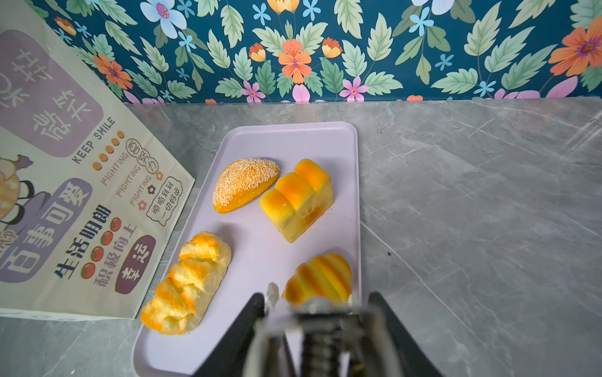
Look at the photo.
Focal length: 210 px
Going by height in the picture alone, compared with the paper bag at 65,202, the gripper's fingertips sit lower.
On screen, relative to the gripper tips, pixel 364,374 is lower.
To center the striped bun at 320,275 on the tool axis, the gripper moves 0.9 cm right and 10.0 cm down.
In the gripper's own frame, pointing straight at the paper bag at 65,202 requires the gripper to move down.
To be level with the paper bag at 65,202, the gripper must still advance 11.6 cm.
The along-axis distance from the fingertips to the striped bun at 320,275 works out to 9.9 cm.
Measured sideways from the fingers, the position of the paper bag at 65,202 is 24.2 cm left.
